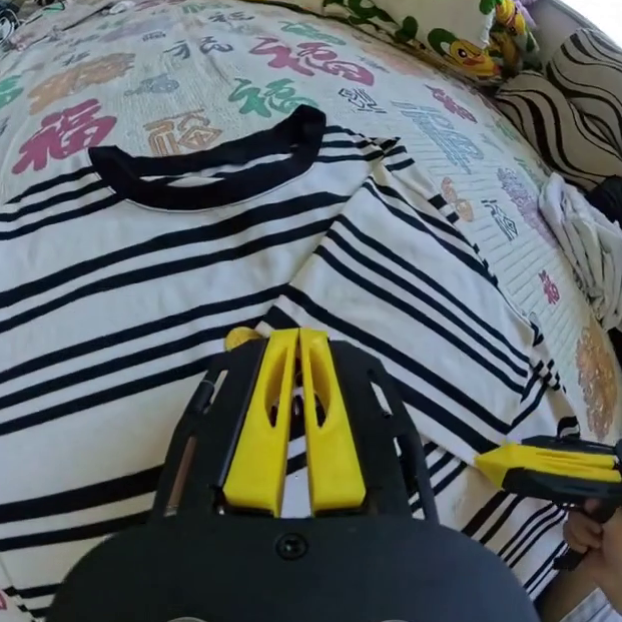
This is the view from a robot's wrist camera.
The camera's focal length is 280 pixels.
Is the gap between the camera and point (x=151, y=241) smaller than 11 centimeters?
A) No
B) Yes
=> A) No
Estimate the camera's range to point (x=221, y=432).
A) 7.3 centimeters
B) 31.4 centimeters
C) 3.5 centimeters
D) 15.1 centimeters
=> A) 7.3 centimeters
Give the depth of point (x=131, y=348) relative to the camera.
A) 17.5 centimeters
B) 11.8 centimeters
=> A) 17.5 centimeters
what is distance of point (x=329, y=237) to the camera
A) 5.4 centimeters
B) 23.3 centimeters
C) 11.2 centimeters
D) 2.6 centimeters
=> B) 23.3 centimeters
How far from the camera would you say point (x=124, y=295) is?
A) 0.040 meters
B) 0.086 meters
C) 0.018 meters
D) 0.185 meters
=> D) 0.185 meters
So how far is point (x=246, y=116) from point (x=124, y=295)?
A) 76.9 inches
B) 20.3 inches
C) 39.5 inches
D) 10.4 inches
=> D) 10.4 inches
